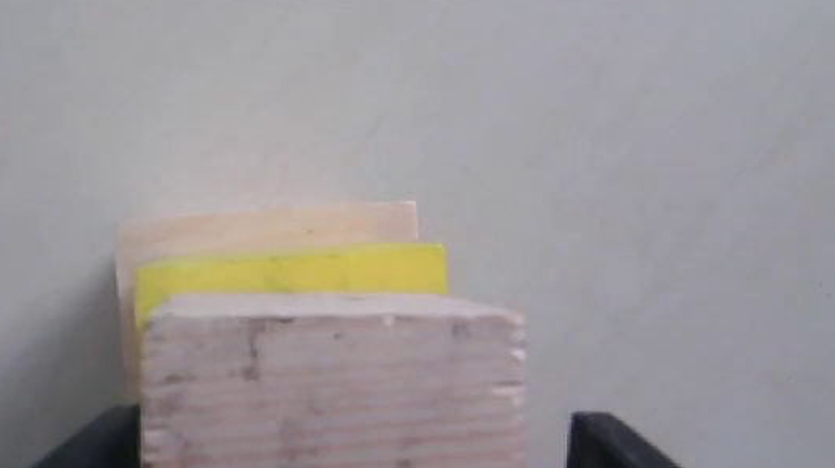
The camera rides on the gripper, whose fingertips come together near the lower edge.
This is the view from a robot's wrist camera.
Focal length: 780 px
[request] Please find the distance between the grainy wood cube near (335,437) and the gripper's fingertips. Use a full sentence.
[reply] The Euclidean distance from the gripper fingertips to the grainy wood cube near (335,437) is 2.3 cm.
